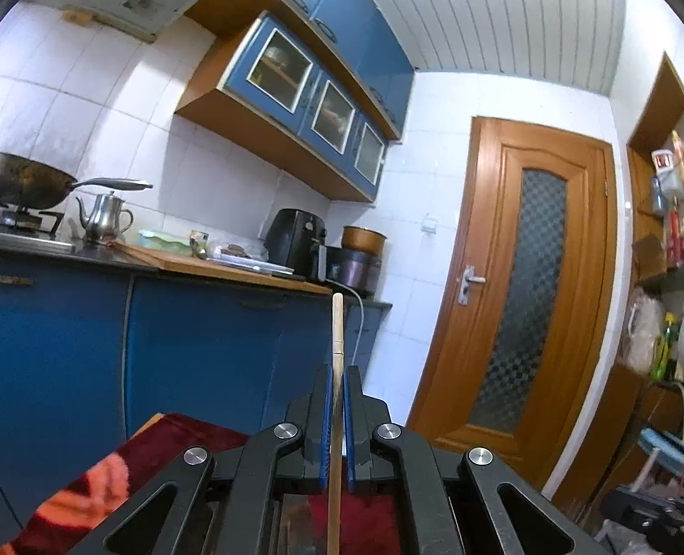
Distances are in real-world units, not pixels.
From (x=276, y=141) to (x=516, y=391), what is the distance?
4.880 ft

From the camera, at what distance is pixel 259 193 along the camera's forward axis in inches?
50.48

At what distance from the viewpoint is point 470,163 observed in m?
1.33

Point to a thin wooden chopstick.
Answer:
[337,333]

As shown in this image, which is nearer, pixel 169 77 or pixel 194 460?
pixel 194 460

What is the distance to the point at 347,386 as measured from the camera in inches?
4.17

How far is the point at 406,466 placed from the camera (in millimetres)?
61

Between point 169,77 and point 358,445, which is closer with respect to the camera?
point 358,445

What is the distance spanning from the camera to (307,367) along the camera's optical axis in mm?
1003

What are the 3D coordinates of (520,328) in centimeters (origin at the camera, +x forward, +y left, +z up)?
(113.3, -80.7, -21.9)

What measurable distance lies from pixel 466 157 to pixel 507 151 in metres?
0.24

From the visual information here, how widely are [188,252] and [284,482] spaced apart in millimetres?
948

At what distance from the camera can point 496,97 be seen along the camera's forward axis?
1.32 m

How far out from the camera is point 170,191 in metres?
0.91

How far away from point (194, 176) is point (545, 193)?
5.116 ft

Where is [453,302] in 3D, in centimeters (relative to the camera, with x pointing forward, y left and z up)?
(126.9, -50.8, -10.8)

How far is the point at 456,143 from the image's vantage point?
141.7 cm

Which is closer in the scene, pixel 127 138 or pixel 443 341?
pixel 127 138
